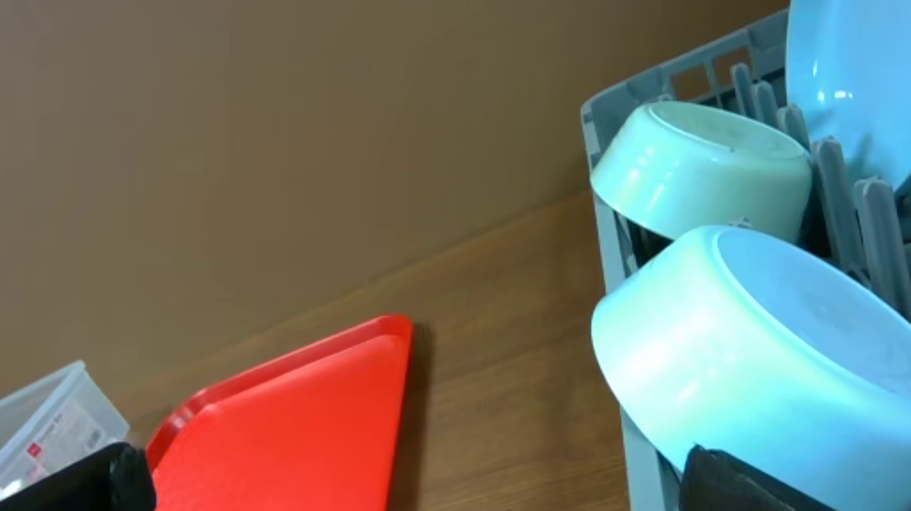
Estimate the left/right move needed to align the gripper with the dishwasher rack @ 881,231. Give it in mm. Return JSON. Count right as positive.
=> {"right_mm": 197}
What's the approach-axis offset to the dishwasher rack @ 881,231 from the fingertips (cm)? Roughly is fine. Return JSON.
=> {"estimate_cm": 16}
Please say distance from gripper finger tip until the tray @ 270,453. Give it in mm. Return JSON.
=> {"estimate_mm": 415}
